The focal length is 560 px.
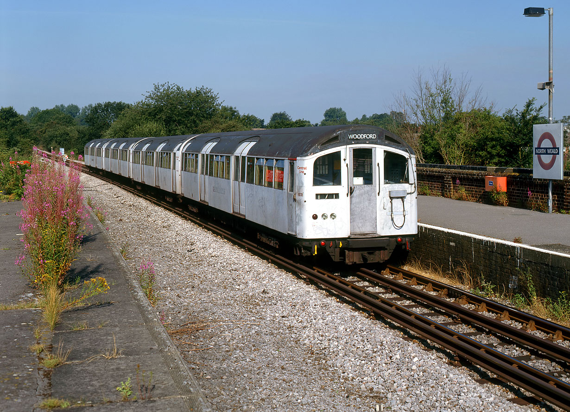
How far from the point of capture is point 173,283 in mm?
10492

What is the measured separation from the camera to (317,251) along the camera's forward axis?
10453mm

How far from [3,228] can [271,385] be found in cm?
1233

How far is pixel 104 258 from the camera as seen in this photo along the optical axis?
37.5 feet

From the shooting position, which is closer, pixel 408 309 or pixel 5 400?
pixel 5 400

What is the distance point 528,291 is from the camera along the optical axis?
29.1 feet

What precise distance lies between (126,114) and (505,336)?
62.0 meters

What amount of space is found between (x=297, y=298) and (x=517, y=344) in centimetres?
356

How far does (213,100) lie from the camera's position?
60.7 metres

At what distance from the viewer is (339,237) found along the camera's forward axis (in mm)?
10305

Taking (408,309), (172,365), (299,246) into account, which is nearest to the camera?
(172,365)

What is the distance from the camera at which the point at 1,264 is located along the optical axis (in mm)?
10758

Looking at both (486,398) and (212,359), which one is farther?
(212,359)

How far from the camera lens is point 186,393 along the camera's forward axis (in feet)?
16.1

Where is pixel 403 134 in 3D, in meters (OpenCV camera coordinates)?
(6.18, -3.71, 29.02)

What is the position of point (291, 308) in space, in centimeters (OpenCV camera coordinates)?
(10, 162, 876)

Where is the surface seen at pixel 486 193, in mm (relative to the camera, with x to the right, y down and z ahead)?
(6362, -402, 17516)

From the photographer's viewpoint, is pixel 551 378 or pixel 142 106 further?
pixel 142 106

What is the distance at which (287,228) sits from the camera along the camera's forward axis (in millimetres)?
10844

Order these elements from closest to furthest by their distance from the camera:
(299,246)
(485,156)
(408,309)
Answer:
(408,309)
(299,246)
(485,156)

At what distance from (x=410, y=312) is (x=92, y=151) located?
133 feet

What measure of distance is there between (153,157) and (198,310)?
56.4 ft

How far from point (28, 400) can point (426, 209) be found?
518 inches
